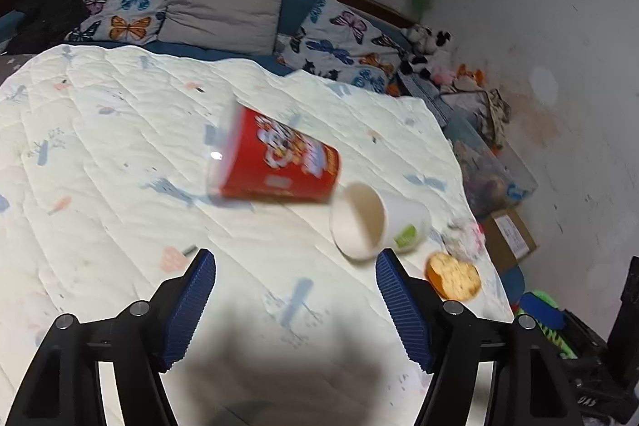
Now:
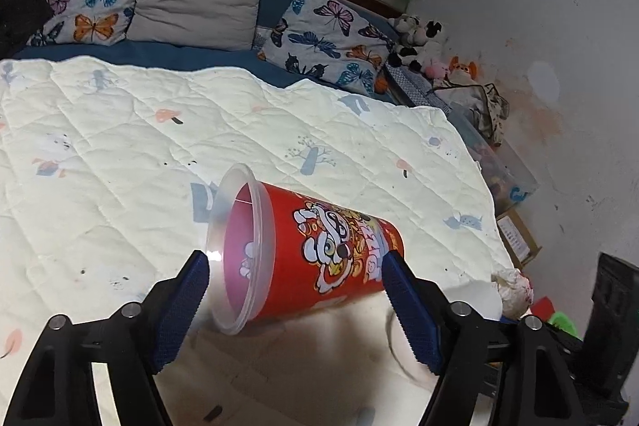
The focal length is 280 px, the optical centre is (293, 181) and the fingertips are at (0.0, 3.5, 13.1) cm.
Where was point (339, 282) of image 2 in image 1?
[283, 164]
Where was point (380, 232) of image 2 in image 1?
[320, 145]
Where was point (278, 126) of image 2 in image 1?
[273, 99]
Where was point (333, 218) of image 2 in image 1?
[284, 128]
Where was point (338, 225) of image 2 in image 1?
[286, 131]
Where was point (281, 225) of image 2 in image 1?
[246, 118]
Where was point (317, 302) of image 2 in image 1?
[267, 174]
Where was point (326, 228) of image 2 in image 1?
[276, 129]
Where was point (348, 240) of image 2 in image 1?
[291, 140]
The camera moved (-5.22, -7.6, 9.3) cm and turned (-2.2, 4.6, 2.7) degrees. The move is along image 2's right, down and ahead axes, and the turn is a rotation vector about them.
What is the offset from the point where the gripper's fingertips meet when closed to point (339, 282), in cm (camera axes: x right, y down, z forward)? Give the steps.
Match in image 1: (283, 164)
Lens distortion: small
Corrected for the turn = (283, 164) rotated by (2.2, -4.6, -2.7) degrees = (259, 154)
Disparity in y = 154 - 282 = -128 px
Pixels from centre = 154 - 181 = -27 px
Depth = (focal length * move down - pixels from centre * move ahead) / disparity = (280 * (-7.6) - (-27) * 9.3) / (-128) = (-2128 - (-251.1)) / (-128) = -1876.9 / (-128) = 14.7 cm
Right of the camera ~ 2.5 cm
Down from the camera ~ 5.6 cm
From the fingertips = (right, down, depth) - fingertips = (2.5, 5.6, 14.7) - (0.0, 3.5, 13.1) = (2.5, 2.1, 1.6) cm
If I closed now, would that point be between the fingertips? no
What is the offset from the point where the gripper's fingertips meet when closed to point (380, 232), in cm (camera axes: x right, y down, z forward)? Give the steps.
Match in image 1: (320, 145)
Lens distortion: small
Corrected for the turn = (320, 145) rotated by (2.2, -4.6, -2.7) degrees = (296, 133)
Disparity in y = 133 - 232 = -99 px
Pixels from centre = 133 - 181 = -48 px
Depth = (focal length * move down - pixels from centre * move ahead) / disparity = (280 * (-7.6) - (-48) * 9.3) / (-99) = (-2128 - (-446.4)) / (-99) = -1681.6 / (-99) = 17.0 cm
Right of the camera ~ 5.5 cm
Down from the camera ~ 3.2 cm
From the fingertips = (right, down, depth) - fingertips = (5.5, 3.2, 17.0) - (0.0, 3.5, 13.1) = (5.5, -0.3, 3.9) cm
If I closed now, would that point be between the fingertips? no
